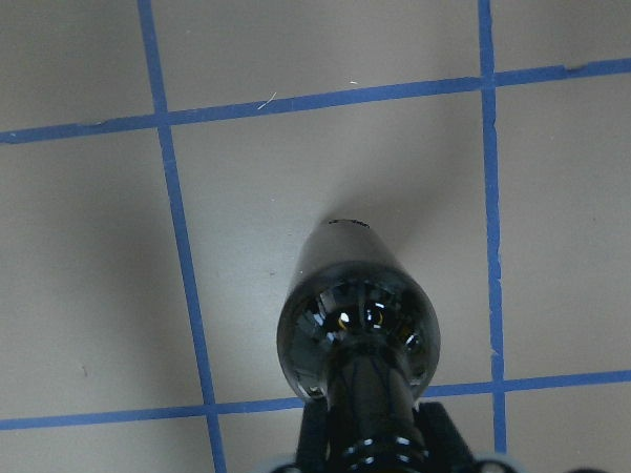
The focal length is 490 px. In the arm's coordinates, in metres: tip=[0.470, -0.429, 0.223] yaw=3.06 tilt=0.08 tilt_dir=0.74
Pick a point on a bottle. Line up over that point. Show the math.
Bottle: pixel (358, 326)
Spot straight below the gripper: (370, 281)
Gap right in the image ≈ -0.006 m
Gap up in the image ≈ 0.024 m, ignoring height (the point only appears below the landing spot because of the viewpoint)
Image right, in the arm's axes = (cos(yaw), sin(yaw)) = (cos(3.06), sin(3.06)) = (-0.997, 0.082)
Image up, in the arm's axes = (-sin(yaw), cos(yaw)) = (-0.082, -0.997)
Move = gap right × image right + gap up × image up = -0.006 × (-0.997, 0.082) + 0.024 × (-0.082, -0.997) = (0.004, -0.024) m
Target = tip + move = (0.470, -0.429) + (0.004, -0.024) = (0.474, -0.453) m
Length of the move = √(0.004² + (-0.024)²) = 0.024 m
Lined up already (within 0.02 m)? 0.024 ≥ 0.02, so no
